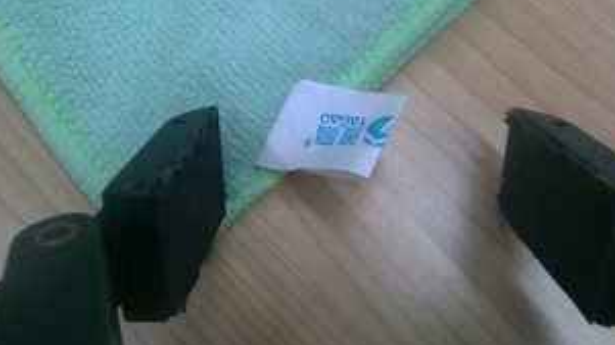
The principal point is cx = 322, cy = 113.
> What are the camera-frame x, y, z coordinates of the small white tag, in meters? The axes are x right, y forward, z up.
(0.002, 0.090, -0.003)
